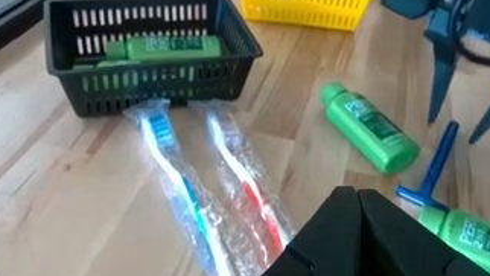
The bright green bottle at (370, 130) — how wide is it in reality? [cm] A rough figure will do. 3 centimeters or so.
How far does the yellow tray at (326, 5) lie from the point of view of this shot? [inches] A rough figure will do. It's 21 inches away.
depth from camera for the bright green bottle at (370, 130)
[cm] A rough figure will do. Its depth is about 39 centimeters.
